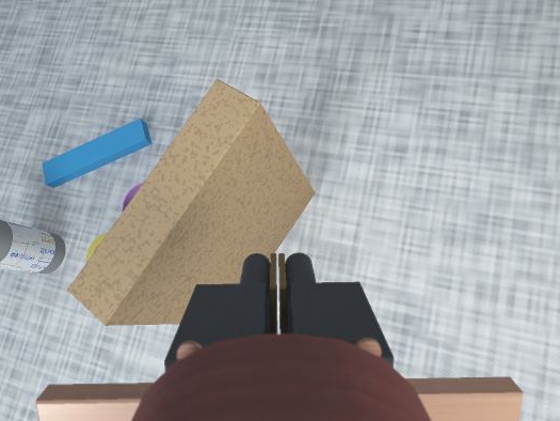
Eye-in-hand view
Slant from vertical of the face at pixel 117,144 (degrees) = 89°
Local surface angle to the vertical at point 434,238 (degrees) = 90°
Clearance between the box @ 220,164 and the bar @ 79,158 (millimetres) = 149 millimetres
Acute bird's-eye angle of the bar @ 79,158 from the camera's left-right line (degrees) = 19°
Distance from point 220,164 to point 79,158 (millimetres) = 295 millimetres
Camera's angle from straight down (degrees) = 20°
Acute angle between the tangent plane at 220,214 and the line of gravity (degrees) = 0°
